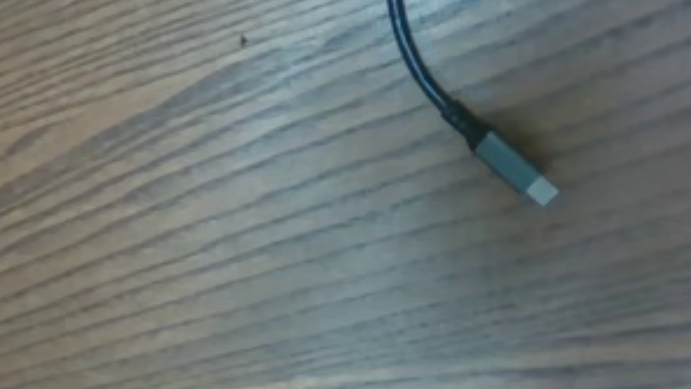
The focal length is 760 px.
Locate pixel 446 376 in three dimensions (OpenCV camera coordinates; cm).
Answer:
(3.4, 6.4, 28.1)

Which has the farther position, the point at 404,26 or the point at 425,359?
the point at 425,359

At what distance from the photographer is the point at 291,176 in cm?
27.5

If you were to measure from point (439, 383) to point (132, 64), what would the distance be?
0.530ft

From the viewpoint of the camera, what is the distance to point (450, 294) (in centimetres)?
27.4

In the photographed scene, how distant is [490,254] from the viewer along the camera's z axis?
0.885ft

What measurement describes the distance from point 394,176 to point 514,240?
44 mm

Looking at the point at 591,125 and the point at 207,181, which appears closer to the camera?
the point at 591,125

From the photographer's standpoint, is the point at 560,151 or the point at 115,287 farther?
the point at 115,287

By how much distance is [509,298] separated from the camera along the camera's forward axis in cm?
27.2

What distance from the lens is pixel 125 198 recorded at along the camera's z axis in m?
0.287

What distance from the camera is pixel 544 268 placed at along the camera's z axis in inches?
10.54

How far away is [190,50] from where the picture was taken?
27.2 cm

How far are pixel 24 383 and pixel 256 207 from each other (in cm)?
13.5

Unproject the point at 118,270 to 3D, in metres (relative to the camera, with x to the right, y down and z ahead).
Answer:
(-0.091, 0.031, 0.294)

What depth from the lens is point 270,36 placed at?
0.266 metres

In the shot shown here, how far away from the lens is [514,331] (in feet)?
0.898

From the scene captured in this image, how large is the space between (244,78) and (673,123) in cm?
13.7

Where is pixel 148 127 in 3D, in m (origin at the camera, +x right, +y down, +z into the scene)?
(-0.074, -0.025, 0.280)

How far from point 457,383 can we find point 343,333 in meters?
0.043

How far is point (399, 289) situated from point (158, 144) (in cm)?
10.3
